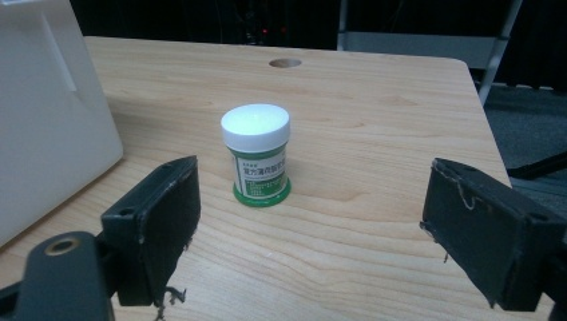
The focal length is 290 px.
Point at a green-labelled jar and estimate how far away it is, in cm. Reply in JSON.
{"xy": [254, 123], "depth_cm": 16.7}
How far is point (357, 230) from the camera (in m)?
0.170
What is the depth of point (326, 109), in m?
0.307
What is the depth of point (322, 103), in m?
0.318
